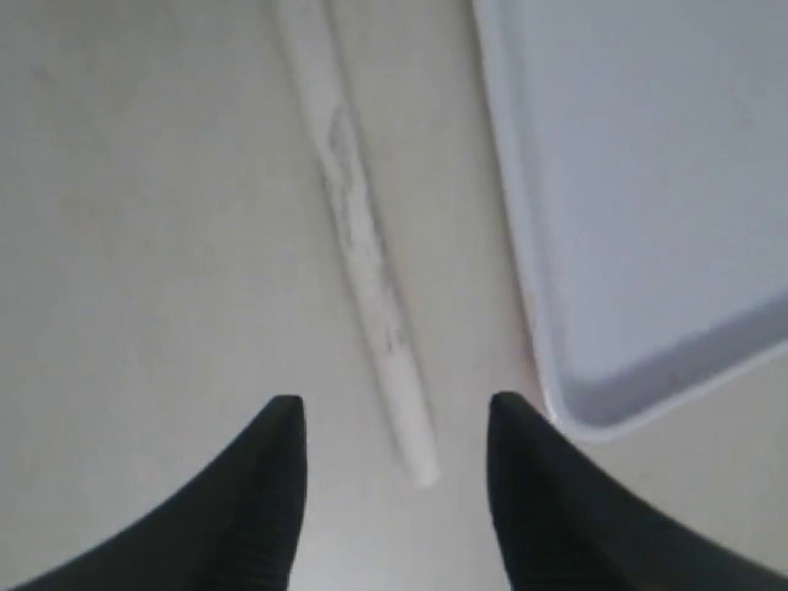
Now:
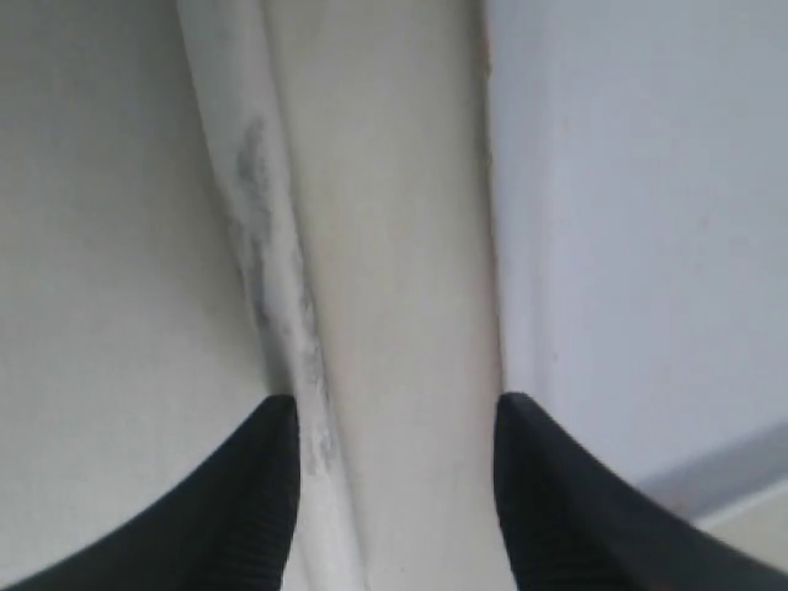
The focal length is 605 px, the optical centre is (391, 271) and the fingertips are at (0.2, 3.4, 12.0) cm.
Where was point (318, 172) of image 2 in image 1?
[377, 139]
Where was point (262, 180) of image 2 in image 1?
[343, 147]
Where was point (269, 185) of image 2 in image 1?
[347, 151]
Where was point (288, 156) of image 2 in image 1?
[358, 130]
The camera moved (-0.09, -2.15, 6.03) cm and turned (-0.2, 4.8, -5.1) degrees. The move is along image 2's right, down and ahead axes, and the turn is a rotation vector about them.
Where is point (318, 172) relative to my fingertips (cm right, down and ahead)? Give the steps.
Same point in image 1: (377, 139)
Lens distortion: small
With the camera's turn undone = (377, 139) rotated by (0.2, -4.8, 5.1) degrees = (338, 133)
Parallax in y = 133 − 172 = -39 px
Pixels from centre = 133 − 271 = -138 px
Depth = (focal length × move down − pixels from centre × move ahead) / parallax = (605 × (-2.15) − (-138) × 6.03) / (-39) = (-1300.75 − (-832.14)) / (-39) = -468.61 / (-39) = 12.0 cm
Right of the camera = (x − centre x) × depth / focal length = (318 − 391) × 12.0 / 605 = -1.4 cm
Down from the camera = (y − centre y) × depth / focal length = (172 − 271) × 12.0 / 605 = -2.0 cm
Offset = (right, down, depth) − fingertips = (-1.4, -2.0, 12.0) − (0.2, 3.4, 12.0) = (-1.6, -5.4, 0.0) cm
Between the fingers? no
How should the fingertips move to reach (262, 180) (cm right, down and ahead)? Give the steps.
Same point in image 1: (343, 147)
Lens distortion: small
With the camera's turn undone = (343, 147) rotated by (0.2, -4.8, 5.1) degrees = (303, 138)
Parallax in y = 138 − 180 = -42 px
Pixels from centre = 138 − 271 = -133 px
Depth = (focal length × move down − pixels from centre × move ahead) / parallax = (605 × (-2.15) − (-133) × 6.03) / (-42) = (-1300.75 − (-801.99)) / (-42) = -498.76 / (-42) = 11.9 cm
Right of the camera = (x − centre x) × depth / focal length = (262 − 391) × 11.9 / 605 = -2.5 cm
Down from the camera = (y − centre y) × depth / focal length = (180 − 271) × 11.9 / 605 = -1.8 cm
Offset = (right, down, depth) − fingertips = (-2.5, -1.8, 11.9) − (0.2, 3.4, 12.0) = (-2.7, -5.2, -0.1) cm
Between the fingers? no
